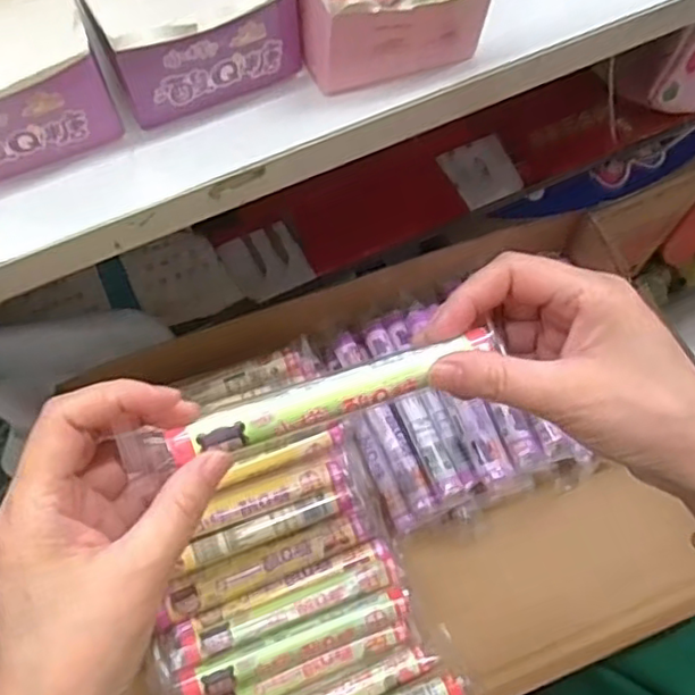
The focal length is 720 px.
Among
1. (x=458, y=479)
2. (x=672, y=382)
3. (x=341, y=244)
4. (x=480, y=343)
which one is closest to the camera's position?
(x=672, y=382)

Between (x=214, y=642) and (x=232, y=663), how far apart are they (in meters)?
0.020

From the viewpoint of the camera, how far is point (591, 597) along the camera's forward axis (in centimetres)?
47.8

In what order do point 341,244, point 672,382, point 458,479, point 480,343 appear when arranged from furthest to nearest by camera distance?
point 341,244, point 458,479, point 480,343, point 672,382

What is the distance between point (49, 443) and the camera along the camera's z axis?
260 millimetres

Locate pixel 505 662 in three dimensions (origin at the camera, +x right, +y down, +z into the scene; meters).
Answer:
(0.102, 0.202, 0.463)

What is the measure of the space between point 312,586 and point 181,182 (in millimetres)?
267

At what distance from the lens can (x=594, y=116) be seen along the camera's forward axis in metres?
0.763

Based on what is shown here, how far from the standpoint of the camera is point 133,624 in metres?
0.253

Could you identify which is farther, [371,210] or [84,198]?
[371,210]

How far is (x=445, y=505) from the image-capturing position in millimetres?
472

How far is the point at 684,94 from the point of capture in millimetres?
754

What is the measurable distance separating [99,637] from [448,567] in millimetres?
285

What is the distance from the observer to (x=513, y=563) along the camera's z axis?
1.595 ft

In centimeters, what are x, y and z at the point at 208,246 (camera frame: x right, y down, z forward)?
(-13.2, -9.6, 68.7)

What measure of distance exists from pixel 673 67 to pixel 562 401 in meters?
0.559

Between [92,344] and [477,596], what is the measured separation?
34.8 centimetres

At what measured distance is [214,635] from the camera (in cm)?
43.8

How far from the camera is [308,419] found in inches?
11.63

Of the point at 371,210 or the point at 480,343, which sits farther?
the point at 371,210

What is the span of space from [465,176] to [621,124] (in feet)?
0.625

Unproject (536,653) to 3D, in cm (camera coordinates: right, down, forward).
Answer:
(12.2, 19.7, 46.5)

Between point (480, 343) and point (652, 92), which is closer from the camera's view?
point (480, 343)
